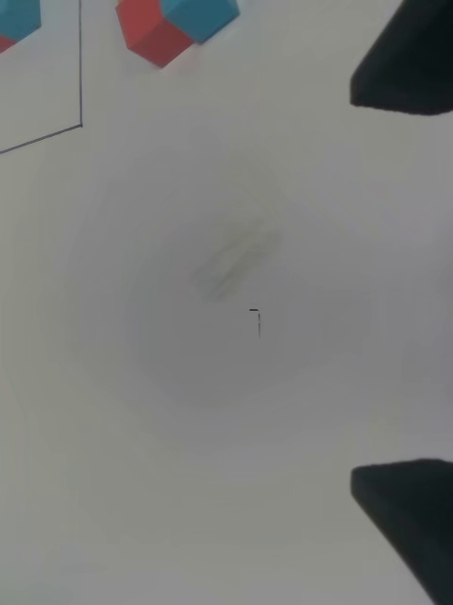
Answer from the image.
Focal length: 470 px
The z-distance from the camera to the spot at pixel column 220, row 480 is 33.5 cm.
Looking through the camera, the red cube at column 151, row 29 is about 33.0 cm away.
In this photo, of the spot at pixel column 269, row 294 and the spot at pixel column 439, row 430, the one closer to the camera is the spot at pixel column 439, row 430.
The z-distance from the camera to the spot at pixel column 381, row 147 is 27.6 cm.
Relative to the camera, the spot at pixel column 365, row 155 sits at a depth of 28.1 cm.
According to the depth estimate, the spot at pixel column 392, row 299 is 27.2 cm from the camera.
